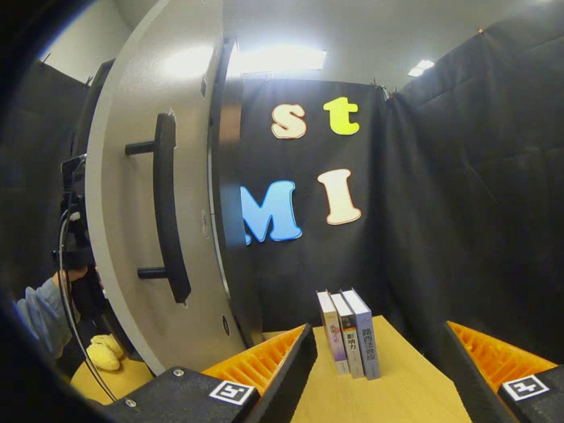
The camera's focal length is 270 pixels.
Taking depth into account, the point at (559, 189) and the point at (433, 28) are 2.469 metres apart.
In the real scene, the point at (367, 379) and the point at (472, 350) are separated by 0.505 metres, point to point.
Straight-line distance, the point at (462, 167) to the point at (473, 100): 0.270 metres.
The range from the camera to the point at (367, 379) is 0.442 metres.
